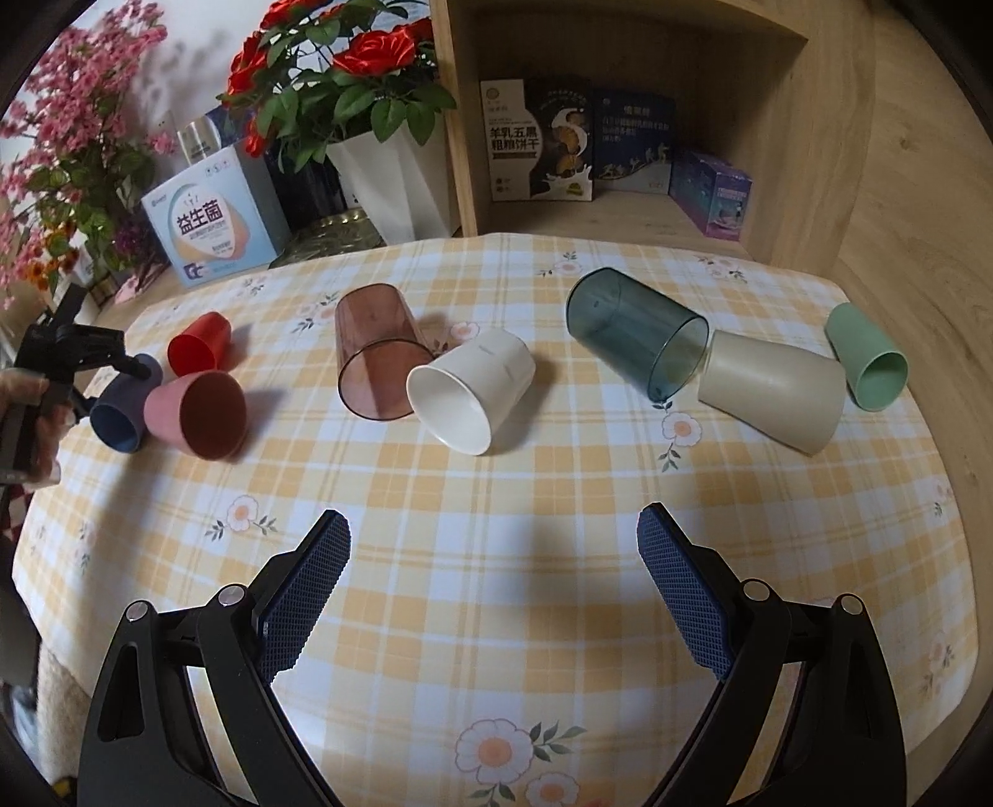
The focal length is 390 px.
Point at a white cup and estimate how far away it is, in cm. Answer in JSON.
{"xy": [446, 401], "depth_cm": 25.3}
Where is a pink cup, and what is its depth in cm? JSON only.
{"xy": [198, 413], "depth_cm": 24.1}
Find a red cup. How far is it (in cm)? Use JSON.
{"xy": [198, 348], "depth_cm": 31.8}
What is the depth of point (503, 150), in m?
0.513
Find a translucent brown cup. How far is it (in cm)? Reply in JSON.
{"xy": [380, 342], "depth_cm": 22.7}
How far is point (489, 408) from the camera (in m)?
0.215
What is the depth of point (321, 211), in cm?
62.9
